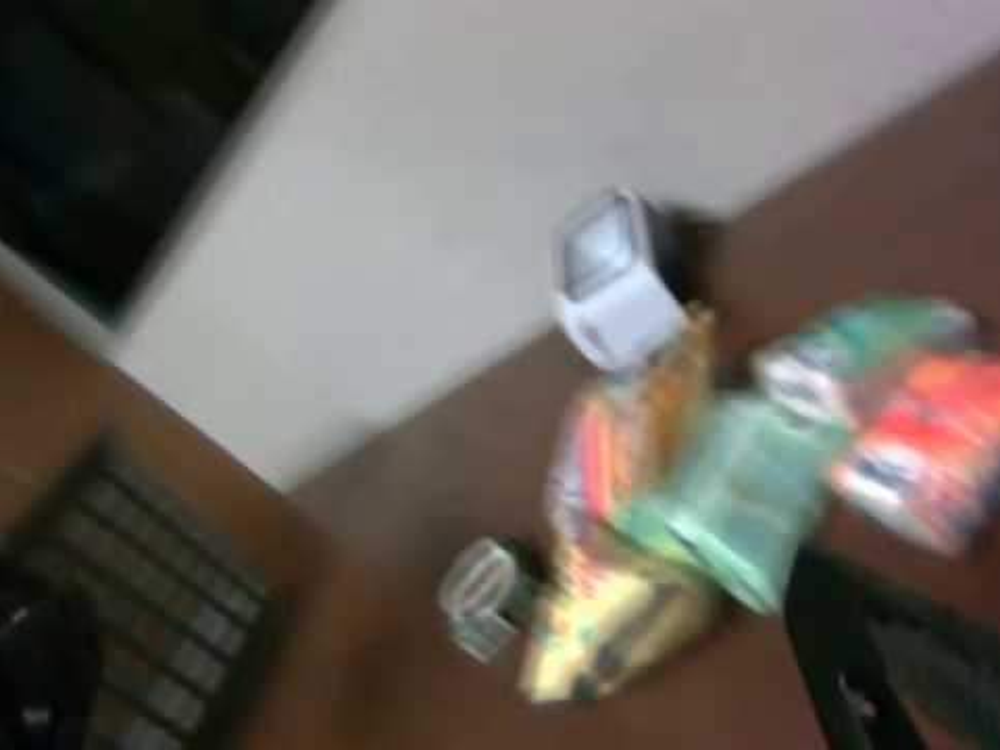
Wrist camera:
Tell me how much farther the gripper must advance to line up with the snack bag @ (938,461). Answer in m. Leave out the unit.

0.141

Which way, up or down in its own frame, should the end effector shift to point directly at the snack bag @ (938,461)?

down

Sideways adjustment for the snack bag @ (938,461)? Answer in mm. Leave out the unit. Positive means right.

189

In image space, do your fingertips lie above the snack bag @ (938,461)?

no

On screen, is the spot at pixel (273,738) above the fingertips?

no

